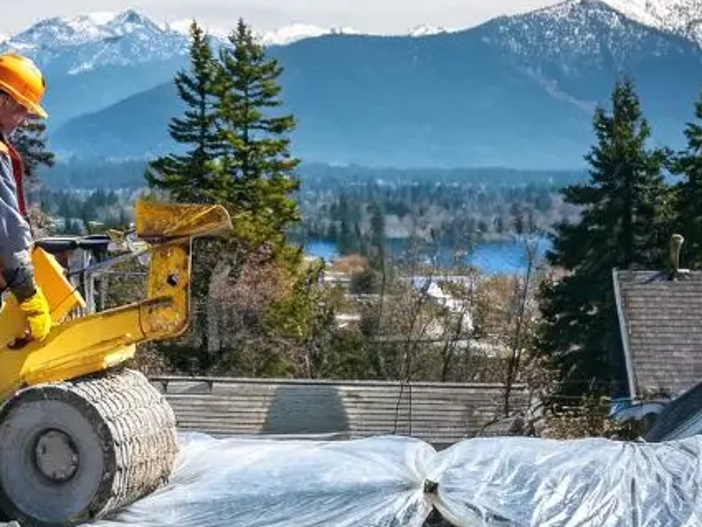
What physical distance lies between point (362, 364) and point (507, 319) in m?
9.72

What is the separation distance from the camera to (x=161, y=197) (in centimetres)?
5358

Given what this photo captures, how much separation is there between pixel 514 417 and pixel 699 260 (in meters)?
36.0

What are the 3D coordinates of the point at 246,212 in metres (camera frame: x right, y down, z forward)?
(-3.79, -1.86, 49.80)

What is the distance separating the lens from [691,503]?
6960mm

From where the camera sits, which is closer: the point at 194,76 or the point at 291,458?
the point at 291,458

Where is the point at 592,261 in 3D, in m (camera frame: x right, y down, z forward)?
(8.84, -0.07, 51.01)

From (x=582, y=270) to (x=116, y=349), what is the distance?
145 feet

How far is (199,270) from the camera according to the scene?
46.9 m

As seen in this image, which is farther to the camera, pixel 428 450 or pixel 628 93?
pixel 628 93

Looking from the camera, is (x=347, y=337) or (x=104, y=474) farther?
(x=347, y=337)

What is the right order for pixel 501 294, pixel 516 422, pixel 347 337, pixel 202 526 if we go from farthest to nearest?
1. pixel 501 294
2. pixel 347 337
3. pixel 516 422
4. pixel 202 526

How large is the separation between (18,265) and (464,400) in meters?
17.6

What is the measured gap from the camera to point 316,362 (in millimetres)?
47758

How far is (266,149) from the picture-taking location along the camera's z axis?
5173cm

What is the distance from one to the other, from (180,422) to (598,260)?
31493 millimetres

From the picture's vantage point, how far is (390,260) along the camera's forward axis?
199ft

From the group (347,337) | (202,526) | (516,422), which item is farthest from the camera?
(347,337)

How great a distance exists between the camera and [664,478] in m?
7.26

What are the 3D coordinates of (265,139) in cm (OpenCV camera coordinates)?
(-328, -473, 5215)

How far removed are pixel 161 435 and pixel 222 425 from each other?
14.2 m

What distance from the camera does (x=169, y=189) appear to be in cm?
5101

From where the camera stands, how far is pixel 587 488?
715 centimetres
